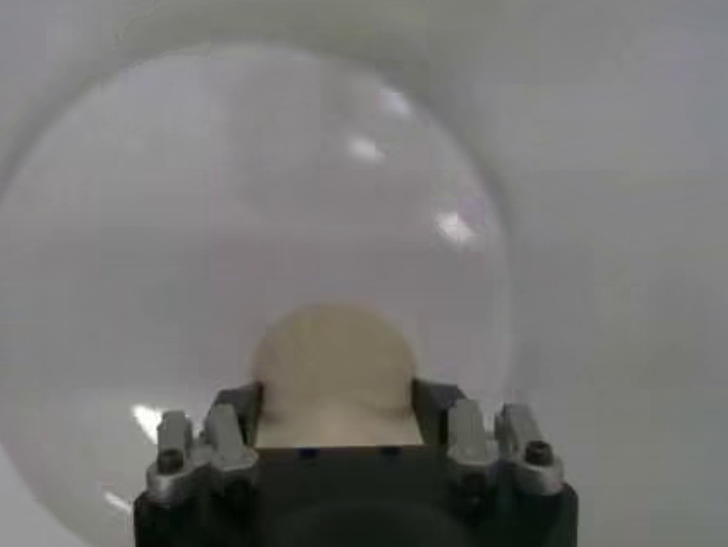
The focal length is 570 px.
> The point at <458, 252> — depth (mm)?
359 millimetres.
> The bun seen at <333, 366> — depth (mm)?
231 millimetres.
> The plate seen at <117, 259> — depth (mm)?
332 millimetres.
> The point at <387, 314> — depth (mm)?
360 millimetres.
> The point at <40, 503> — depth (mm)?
309 millimetres.
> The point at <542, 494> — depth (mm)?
156 millimetres.
